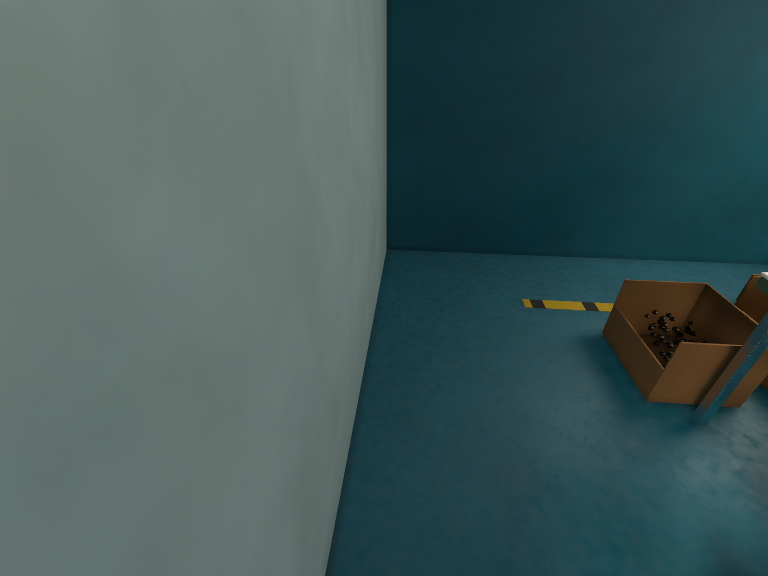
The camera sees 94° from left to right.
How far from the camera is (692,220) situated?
9.395 feet

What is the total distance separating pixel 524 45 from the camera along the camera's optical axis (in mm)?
2344

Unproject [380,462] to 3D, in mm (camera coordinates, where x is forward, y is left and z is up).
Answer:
(1567, 15, -765)

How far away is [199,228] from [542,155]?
284.3 centimetres

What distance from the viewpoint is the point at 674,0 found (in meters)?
2.157

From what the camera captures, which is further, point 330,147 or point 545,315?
point 545,315

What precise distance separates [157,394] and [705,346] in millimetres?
2101

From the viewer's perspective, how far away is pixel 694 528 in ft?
4.415

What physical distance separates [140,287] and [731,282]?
3816 mm

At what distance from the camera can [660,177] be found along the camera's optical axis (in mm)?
2710

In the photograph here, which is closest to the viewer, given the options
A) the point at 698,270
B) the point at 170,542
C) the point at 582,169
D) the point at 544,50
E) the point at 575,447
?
the point at 170,542

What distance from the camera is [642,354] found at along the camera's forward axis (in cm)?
188.1

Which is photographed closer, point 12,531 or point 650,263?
point 12,531

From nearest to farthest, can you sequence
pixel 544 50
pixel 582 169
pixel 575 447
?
pixel 575 447
pixel 544 50
pixel 582 169

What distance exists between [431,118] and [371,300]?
4.751 ft

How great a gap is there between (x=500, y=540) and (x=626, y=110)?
2.770m

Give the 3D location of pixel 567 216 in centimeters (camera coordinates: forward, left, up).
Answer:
(293.9, -151.0, 58.8)

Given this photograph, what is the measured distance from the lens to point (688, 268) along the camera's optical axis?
9.710ft

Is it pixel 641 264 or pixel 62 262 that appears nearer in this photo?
pixel 62 262

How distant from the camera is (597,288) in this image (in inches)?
106.84

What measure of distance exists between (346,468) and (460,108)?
2427 millimetres

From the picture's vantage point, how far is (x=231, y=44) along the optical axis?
1.537 feet

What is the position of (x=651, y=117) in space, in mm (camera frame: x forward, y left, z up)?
(2501, -1872, 1193)
